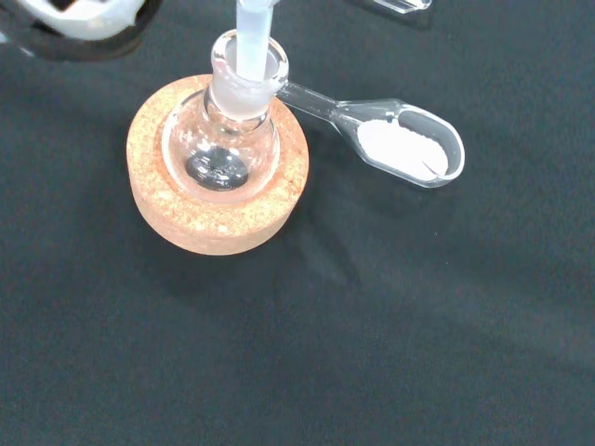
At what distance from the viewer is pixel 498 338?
0.277m

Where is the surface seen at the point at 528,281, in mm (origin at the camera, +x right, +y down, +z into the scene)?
(117, 29, 292)

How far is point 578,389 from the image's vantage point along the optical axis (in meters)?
0.278

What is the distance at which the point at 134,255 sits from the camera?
9.85 inches

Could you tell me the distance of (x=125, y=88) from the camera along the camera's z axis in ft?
0.909

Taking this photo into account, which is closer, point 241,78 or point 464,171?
point 241,78

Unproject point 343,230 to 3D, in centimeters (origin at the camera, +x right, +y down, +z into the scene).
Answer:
(2.1, 0.3, 27.8)

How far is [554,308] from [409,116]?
0.400 ft

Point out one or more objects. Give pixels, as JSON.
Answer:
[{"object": "cork ring", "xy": [218, 164]}]

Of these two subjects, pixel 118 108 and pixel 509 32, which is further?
pixel 509 32

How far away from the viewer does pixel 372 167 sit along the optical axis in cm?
29.5

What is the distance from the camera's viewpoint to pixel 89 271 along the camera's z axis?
243 millimetres

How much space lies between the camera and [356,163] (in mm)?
293

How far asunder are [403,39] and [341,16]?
0.126ft

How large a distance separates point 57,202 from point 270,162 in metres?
0.095

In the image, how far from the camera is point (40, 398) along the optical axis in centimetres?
22.2

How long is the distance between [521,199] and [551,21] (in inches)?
5.24
